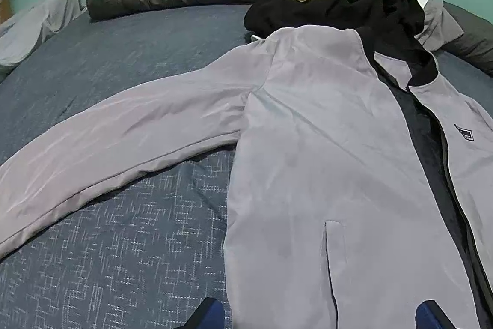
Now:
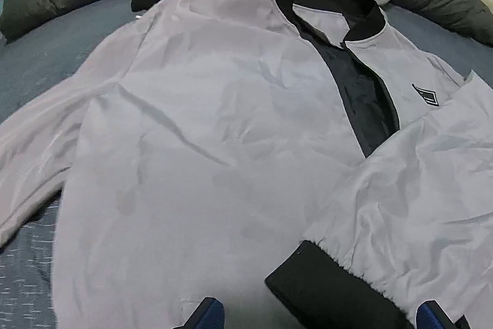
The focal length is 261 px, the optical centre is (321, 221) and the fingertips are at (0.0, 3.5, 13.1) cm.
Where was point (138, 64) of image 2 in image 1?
[272, 77]
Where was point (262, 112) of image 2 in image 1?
[363, 129]
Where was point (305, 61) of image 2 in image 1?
[384, 99]
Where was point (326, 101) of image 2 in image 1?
[398, 129]
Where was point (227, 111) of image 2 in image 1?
[342, 124]
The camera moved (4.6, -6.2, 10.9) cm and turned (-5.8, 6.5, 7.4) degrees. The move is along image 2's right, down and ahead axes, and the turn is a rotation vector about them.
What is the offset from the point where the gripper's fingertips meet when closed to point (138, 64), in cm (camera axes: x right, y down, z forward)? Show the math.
Same point in image 1: (272, 77)
Lens distortion: too large to triangulate
Depth ≈ 15.8 cm
Right of the camera ≈ -16.5 cm
Down from the camera ≈ -14.0 cm
Offset = (right, down, depth) − fingertips = (-16.5, -14.0, 15.8) − (0.0, 3.5, 13.1) = (-16.5, -17.5, 2.7) cm
Would the fingertips close on that exact spot? no
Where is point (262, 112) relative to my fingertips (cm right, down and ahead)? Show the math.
Same point in image 1: (363, 129)
Lens distortion: too large to triangulate
Depth ≈ 18.2 cm
Right of the camera ≈ -4.5 cm
Down from the camera ≈ -8.3 cm
Offset = (right, down, depth) − fingertips = (-4.5, -8.3, 18.2) − (0.0, 3.5, 13.1) = (-4.5, -11.8, 5.1) cm
Would the fingertips close on that exact spot? no
